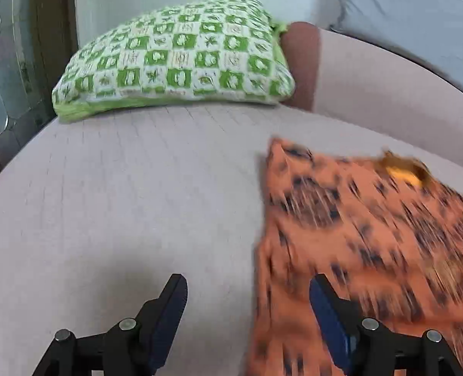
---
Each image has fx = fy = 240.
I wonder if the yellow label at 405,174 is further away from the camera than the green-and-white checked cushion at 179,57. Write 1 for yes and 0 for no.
0
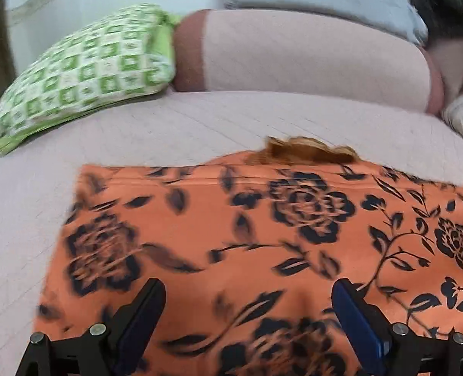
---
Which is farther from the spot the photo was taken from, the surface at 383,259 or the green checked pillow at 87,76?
The green checked pillow at 87,76
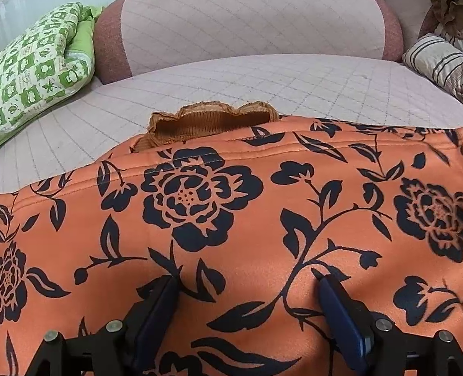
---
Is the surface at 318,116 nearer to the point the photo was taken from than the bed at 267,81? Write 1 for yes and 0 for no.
1
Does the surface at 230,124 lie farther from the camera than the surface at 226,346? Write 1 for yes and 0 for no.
1
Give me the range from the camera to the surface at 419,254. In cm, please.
10.4 centimeters
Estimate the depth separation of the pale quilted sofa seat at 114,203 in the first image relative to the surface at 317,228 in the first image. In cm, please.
4.9 centimeters
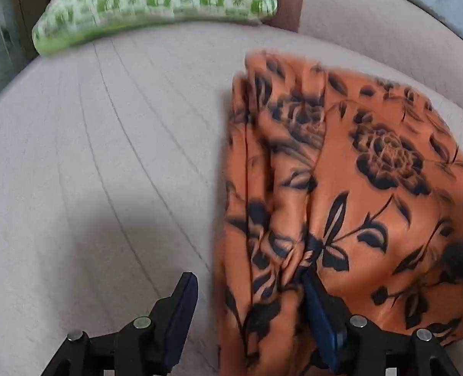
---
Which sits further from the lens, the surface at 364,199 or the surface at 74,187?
The surface at 74,187
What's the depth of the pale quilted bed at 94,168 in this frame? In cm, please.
18.4 centimeters
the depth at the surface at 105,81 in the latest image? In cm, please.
26.9 centimeters
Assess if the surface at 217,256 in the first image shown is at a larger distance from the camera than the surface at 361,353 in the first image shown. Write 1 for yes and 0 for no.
1
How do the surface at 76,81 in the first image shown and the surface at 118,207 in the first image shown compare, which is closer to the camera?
The surface at 118,207 in the first image shown
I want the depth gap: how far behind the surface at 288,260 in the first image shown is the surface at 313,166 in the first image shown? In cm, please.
8.1 centimeters
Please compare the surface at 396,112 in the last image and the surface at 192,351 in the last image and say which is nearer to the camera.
The surface at 192,351 in the last image
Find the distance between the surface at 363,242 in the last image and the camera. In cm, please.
11.2 centimeters
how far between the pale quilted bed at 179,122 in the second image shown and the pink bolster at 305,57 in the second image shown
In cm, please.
30.9 centimeters
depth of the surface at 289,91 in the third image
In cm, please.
32.4 centimeters
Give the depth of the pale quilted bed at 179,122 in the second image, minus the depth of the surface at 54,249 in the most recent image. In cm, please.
24.8 centimeters
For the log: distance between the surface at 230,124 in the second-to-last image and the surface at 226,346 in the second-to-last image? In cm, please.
17.5 centimeters
